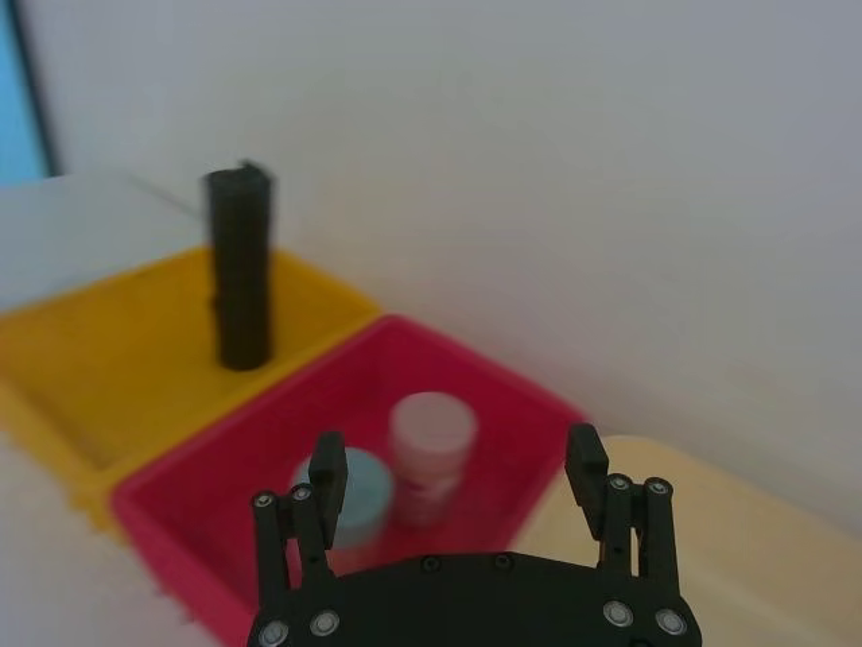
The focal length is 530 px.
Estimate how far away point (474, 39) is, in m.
0.365
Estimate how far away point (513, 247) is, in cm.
41.4
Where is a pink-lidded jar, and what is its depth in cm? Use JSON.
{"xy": [433, 425], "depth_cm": 32.9}
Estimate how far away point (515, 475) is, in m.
0.408
